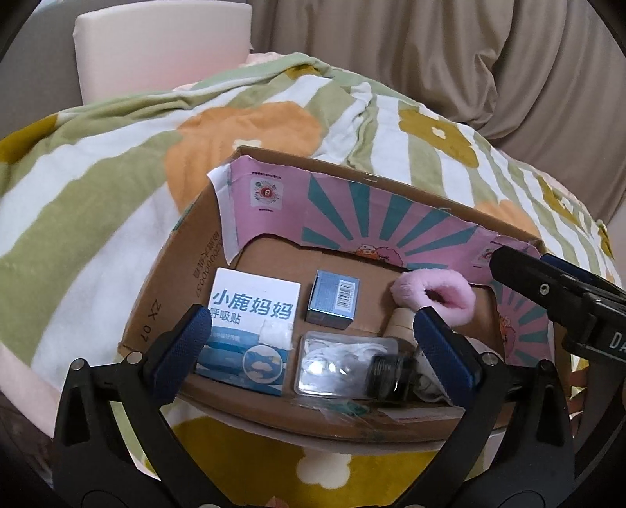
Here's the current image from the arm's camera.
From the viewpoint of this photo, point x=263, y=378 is 0.14 meters away.
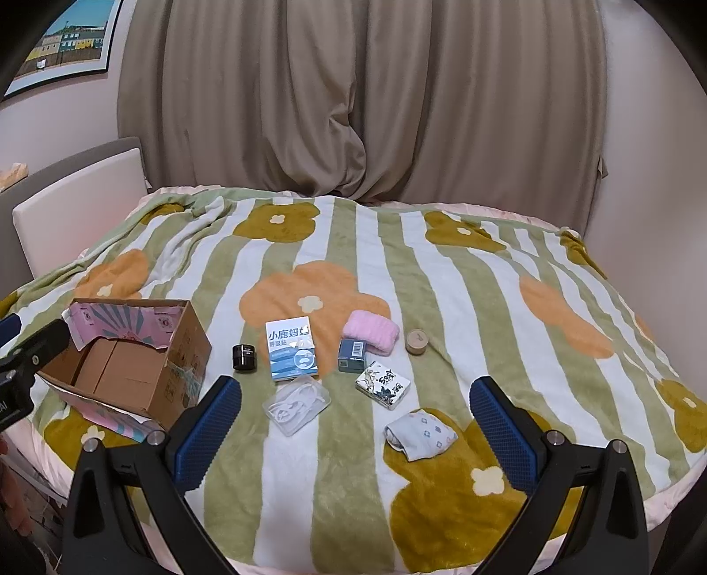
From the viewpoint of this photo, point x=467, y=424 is 0.31 meters away.
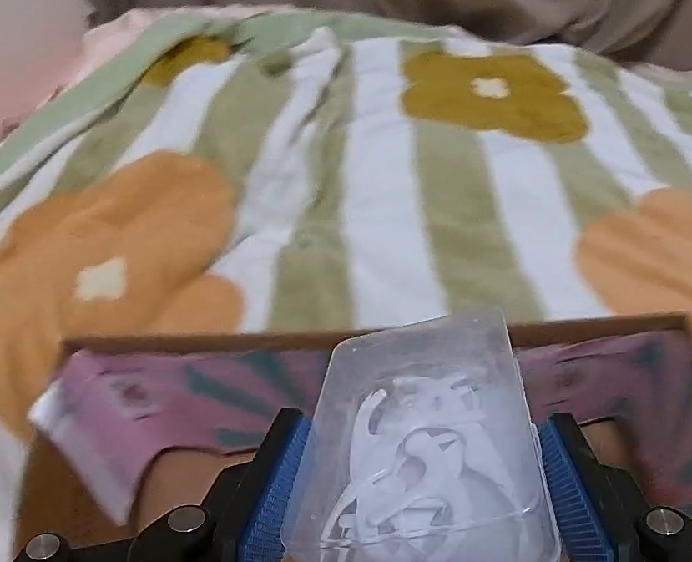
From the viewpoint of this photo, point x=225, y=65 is 0.52 meters away.
